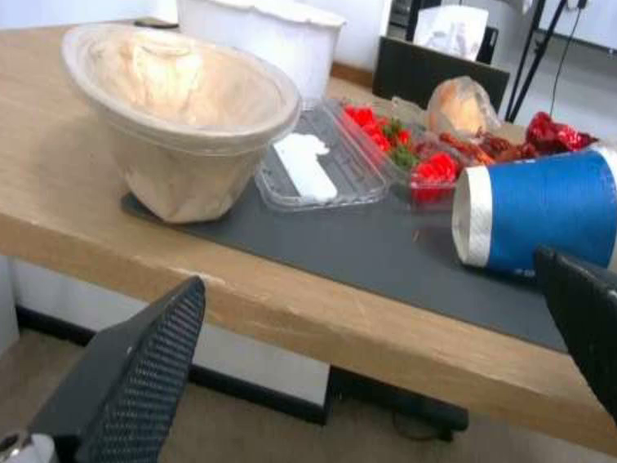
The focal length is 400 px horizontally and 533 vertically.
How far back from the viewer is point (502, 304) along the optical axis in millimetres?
249

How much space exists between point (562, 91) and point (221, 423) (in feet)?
8.740

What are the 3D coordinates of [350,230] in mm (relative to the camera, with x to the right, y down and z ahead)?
(32, 0, 290)

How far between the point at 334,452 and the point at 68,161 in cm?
91.3

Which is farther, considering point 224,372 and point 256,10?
point 224,372

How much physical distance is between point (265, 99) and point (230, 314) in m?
0.134

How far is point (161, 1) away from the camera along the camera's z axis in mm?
821

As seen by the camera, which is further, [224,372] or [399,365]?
[224,372]

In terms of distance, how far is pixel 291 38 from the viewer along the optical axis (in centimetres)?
43.6

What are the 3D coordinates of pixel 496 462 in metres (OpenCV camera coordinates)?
(0.544, 0.501, 1.092)

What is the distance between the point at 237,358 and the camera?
3.536ft

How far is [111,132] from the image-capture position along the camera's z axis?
0.738 feet

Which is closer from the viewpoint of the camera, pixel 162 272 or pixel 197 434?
pixel 162 272

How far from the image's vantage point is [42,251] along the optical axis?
0.767ft

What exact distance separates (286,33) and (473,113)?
9.73 inches

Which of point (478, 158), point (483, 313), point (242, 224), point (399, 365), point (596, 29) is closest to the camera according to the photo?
point (399, 365)

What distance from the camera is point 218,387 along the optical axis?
1.113 meters

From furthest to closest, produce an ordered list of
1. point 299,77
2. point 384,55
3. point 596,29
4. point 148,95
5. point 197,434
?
point 596,29
point 197,434
point 384,55
point 299,77
point 148,95

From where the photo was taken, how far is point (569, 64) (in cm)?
248.0

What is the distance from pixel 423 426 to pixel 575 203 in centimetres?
101.9

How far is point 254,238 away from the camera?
25.9 cm

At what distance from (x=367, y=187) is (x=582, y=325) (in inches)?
9.56

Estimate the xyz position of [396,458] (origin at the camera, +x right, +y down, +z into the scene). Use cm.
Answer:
(24.1, 46.4, 104.9)
